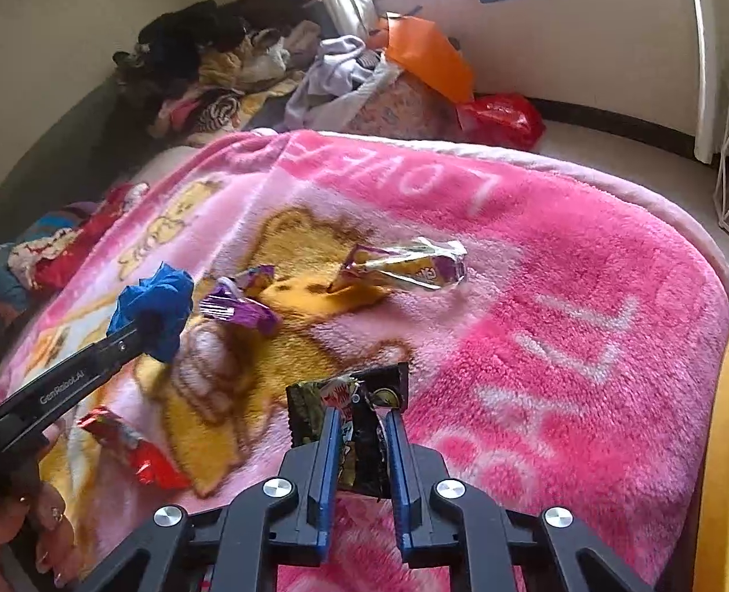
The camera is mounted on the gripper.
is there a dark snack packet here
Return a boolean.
True
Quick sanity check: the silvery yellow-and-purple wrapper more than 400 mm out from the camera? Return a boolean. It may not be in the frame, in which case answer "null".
False
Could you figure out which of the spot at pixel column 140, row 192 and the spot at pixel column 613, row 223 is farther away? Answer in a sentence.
The spot at pixel column 140, row 192 is farther.
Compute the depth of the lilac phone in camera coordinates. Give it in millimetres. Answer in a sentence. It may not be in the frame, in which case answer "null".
null
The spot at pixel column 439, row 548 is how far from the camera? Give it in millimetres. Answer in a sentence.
I'd say 59 mm.
